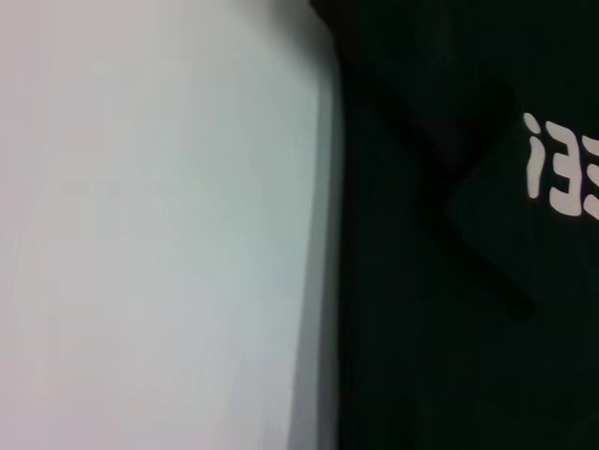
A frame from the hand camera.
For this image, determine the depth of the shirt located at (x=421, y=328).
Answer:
About 22.0 centimeters.
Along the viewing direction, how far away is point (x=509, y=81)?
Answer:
About 30.7 centimeters.
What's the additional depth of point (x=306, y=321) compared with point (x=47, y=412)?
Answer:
About 5.4 centimeters.
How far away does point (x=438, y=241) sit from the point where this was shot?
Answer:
About 23.6 centimeters.
